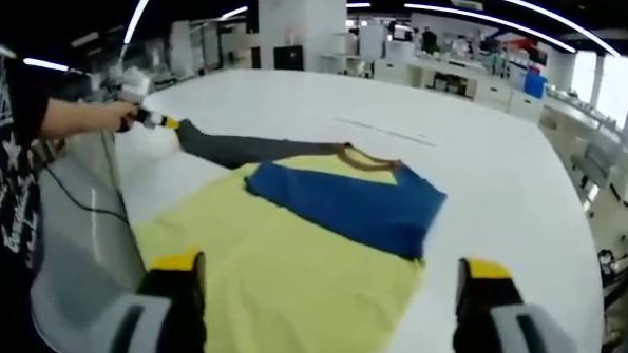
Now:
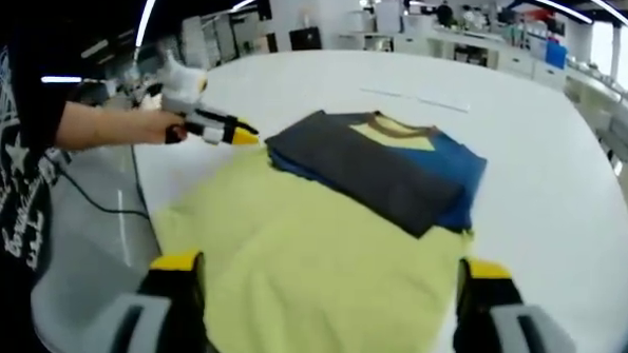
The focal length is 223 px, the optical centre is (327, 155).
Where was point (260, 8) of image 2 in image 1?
[248, 20]
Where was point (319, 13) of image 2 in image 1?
[305, 31]
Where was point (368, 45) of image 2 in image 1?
[350, 67]
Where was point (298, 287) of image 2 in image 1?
[266, 301]
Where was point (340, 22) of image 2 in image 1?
[324, 43]
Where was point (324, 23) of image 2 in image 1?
[308, 42]
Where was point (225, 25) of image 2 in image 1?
[212, 33]
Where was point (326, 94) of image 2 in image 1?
[301, 119]
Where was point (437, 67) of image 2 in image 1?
[411, 99]
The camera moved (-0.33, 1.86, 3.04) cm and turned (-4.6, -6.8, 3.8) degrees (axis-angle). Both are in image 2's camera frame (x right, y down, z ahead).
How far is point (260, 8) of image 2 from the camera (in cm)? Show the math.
In image 1: (248, 20)
Lens distortion: too large to triangulate
Depth by eye: about 279.8 cm
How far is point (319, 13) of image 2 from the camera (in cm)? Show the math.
In image 1: (305, 31)
Lens distortion: too large to triangulate
Depth by eye: about 237.3 cm
